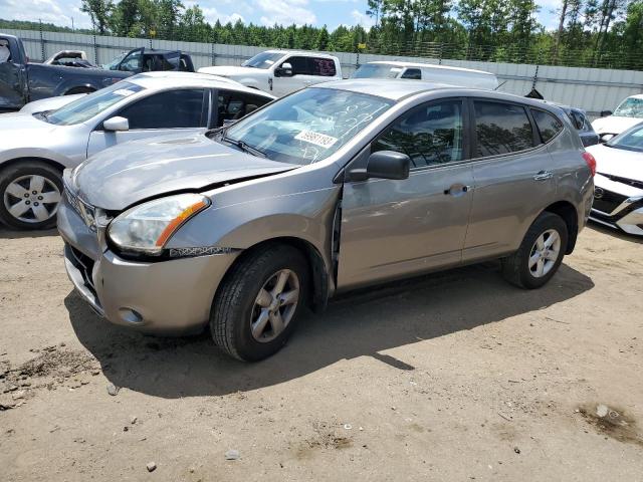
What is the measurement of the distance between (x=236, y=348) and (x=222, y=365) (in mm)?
227

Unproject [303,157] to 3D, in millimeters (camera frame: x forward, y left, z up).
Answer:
(3686, 117, 557)

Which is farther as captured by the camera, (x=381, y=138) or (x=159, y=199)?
(x=381, y=138)

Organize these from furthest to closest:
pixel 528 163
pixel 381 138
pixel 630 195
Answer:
pixel 630 195
pixel 528 163
pixel 381 138

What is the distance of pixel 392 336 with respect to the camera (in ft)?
13.3

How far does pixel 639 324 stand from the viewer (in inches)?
187

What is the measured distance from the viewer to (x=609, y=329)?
15.2 feet

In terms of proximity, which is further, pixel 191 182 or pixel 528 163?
pixel 528 163

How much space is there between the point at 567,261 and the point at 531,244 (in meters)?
1.70

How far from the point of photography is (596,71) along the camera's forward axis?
23.8 m

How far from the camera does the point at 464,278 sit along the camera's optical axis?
5344 mm

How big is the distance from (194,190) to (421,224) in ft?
5.46

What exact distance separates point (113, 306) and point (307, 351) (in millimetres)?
1291

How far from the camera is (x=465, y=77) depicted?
49.1 ft

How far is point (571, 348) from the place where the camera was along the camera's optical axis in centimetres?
420

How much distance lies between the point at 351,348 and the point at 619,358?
205 cm

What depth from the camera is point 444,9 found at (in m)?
48.3

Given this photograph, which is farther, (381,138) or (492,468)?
(381,138)

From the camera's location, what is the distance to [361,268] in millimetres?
3779

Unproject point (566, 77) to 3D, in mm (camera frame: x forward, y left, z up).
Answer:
(24203, -10670, 7120)

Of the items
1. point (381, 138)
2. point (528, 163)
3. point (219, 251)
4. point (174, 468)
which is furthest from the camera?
point (528, 163)

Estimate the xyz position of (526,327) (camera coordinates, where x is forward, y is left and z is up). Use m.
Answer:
(4.48, -1.66, -0.70)

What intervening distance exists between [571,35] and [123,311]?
51694mm
